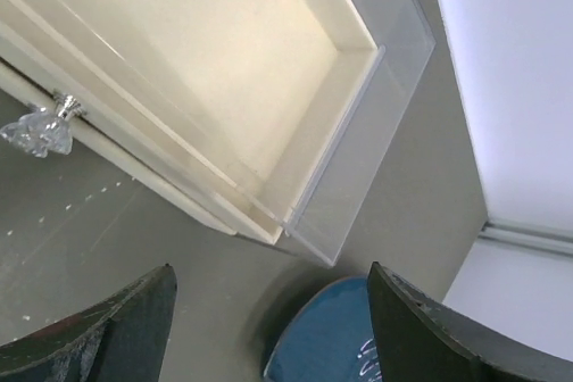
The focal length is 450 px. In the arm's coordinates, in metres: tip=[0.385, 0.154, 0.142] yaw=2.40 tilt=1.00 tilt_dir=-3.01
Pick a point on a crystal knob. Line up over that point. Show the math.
Crystal knob: pixel (40, 132)
Spot straight below the gripper: (106, 223)
Offset right in the image ≈ -0.046 m
Offset up in the image ≈ 0.047 m
Image right, in the arm's axes = (cos(yaw), sin(yaw)) = (cos(2.40), sin(2.40)) = (-0.737, 0.675)
Image up, in the arm's axes = (-sin(yaw), cos(yaw)) = (-0.675, -0.737)
Move = offset right × image right + offset up × image up = -0.046 × (-0.737, 0.675) + 0.047 × (-0.675, -0.737) = (0.002, -0.066) m
Goal = tip + move = (0.385, 0.154) + (0.002, -0.066) = (0.387, 0.088) m
Distance to move = √(0.002² + (-0.066)²) = 0.066 m
Lined up before the move (within 0.02 m)? 0.066 ≥ 0.02, so no
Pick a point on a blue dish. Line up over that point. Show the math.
Blue dish: pixel (321, 370)
Spot straight below the gripper: (106, 223)
Offset right in the image ≈ 0.176 m
Offset up in the image ≈ -0.149 m
Image right, in the arm's axes = (cos(yaw), sin(yaw)) = (cos(2.40), sin(2.40)) = (-0.737, 0.675)
Image up, in the arm's axes = (-sin(yaw), cos(yaw)) = (-0.675, -0.737)
Move = offset right × image right + offset up × image up = 0.176 × (-0.737, 0.675) + (-0.149) × (-0.675, -0.737) = (-0.029, 0.229) m
Goal = tip + move = (0.385, 0.154) + (-0.029, 0.229) = (0.356, 0.383) m
Distance to move = √((-0.029)² + 0.229²) = 0.231 m
Lined up before the move (within 0.02 m)? 0.231 ≥ 0.02, so no
